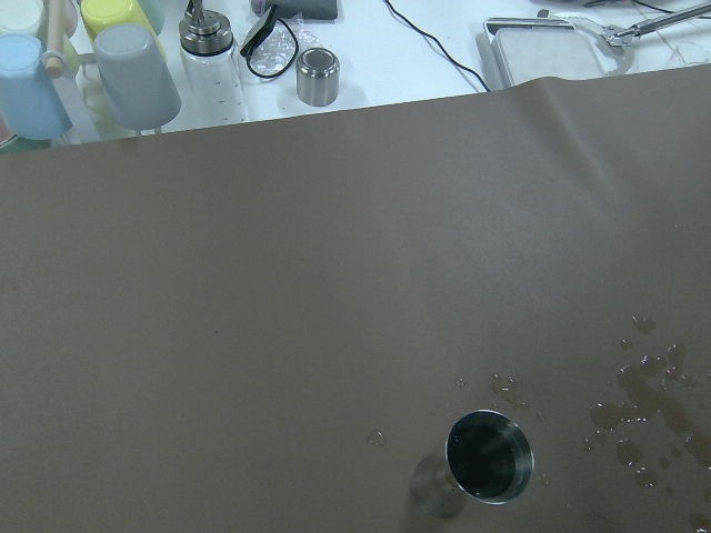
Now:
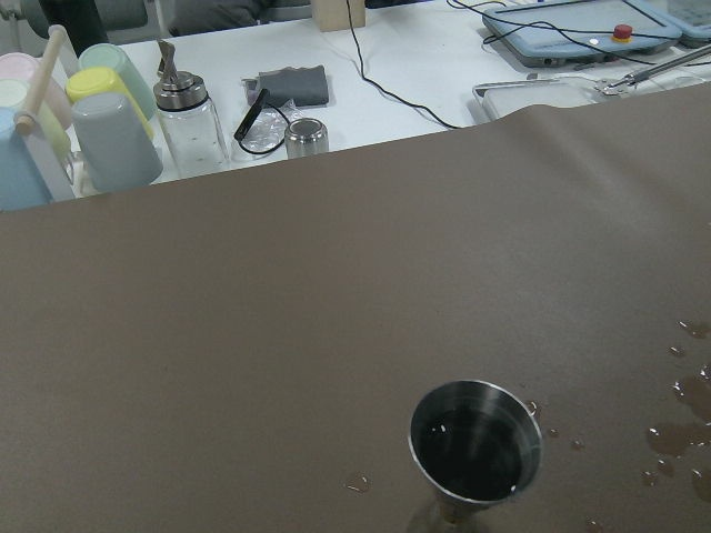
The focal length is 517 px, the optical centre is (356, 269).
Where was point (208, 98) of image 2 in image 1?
[234, 42]
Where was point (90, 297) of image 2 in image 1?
[137, 253]
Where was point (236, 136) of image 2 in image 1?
[242, 52]
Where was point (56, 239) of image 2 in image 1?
[92, 187]
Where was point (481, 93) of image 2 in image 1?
[492, 30]
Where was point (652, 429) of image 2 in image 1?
[596, 407]
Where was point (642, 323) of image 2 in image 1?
[604, 317]
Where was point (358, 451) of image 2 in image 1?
[376, 412]
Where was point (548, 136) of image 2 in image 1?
[553, 114]
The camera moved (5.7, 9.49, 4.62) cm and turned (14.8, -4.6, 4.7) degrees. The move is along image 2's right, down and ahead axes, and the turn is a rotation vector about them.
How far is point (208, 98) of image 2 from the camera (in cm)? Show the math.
Match in image 1: (234, 42)
Lens distortion: small
With the camera's turn undone = (234, 42) rotated by (-14.8, 4.6, -4.7) degrees = (273, 198)
Disparity in y = 198 - 98 = 100 px
Pixels from centre = 198 - 269 = -71 px
Depth = (focal length · move down - pixels from centre · move ahead) / disparity = (517 · 9.49 - (-71) · 4.62) / 100 = (4906.33 - (-328.02)) / 100 = 5234.35 / 100 = 52.3 cm
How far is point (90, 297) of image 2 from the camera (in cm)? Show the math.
Match in image 1: (137, 253)
Lens distortion: small
With the camera's turn undone = (137, 253) rotated by (-14.8, 4.6, -4.7) degrees = (184, 404)
Disparity in y = 404 - 297 = 107 px
Pixels from centre = 404 - 269 = 135 px
Depth = (focal length · move down - pixels from centre · move ahead) / disparity = (517 · 9.49 - 135 · 4.62) / 107 = (4906.33 - 623.7) / 107 = 4282.63 / 107 = 40.0 cm
